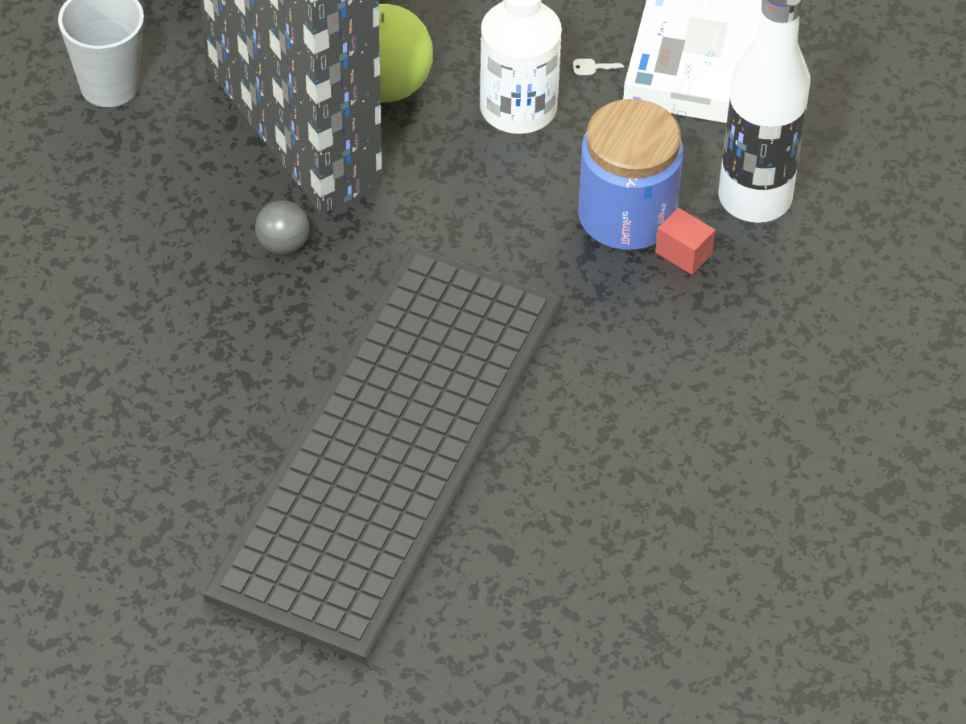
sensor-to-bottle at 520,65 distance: 2.35 meters
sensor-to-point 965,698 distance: 2.10 meters
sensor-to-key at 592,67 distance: 2.46 meters
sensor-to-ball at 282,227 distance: 2.30 meters
